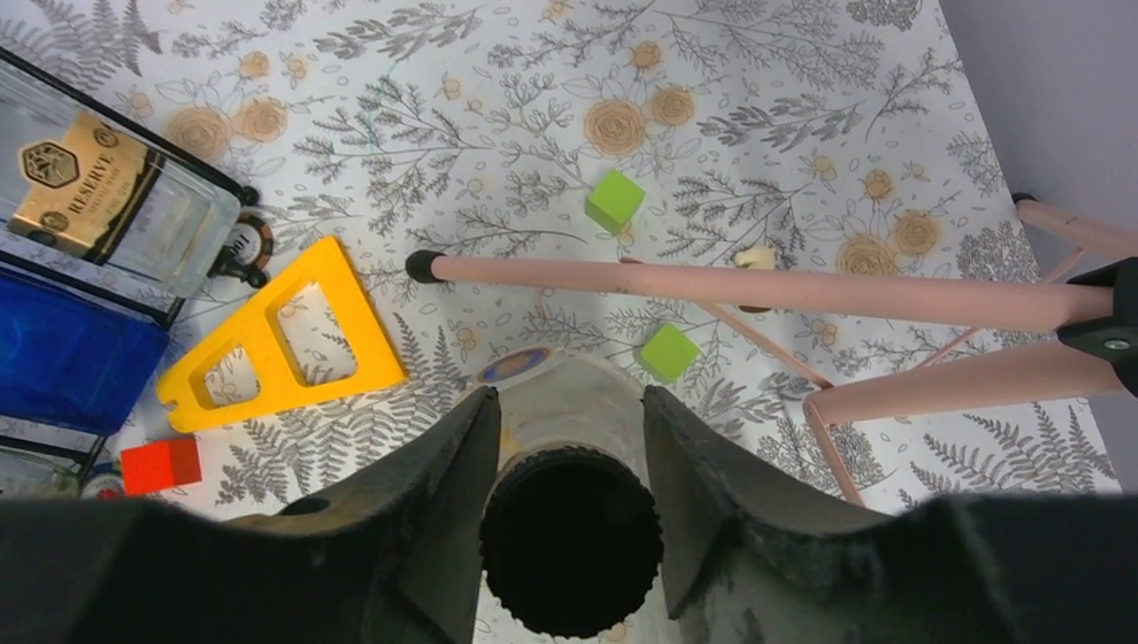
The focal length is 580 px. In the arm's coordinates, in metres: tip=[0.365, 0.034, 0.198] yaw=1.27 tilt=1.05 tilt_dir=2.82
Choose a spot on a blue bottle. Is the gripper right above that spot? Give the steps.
Blue bottle: pixel (81, 352)
Spot straight below the gripper: (560, 417)
Gap right in the picture: about -0.235 m
Gap up in the picture: about 0.030 m
Picture right, in the arm's axes = (cos(yaw), sin(yaw)) = (cos(1.27), sin(1.27)) = (0.296, 0.955)
Picture up, in the arm's axes = (-sin(yaw), cos(yaw)) = (-0.955, 0.296)
Move = gap right * picture right + gap up * picture up = -0.235 * (0.296, 0.955) + 0.030 * (-0.955, 0.296) = (-0.098, -0.216) m
New position = tip + move = (0.365, 0.034) + (-0.098, -0.216) = (0.267, -0.182) m
Distance to move = sqrt((-0.098)^2 + (-0.216)^2) = 0.237 m
Lined up (within 0.02 m)? 0.237 >= 0.02, so no
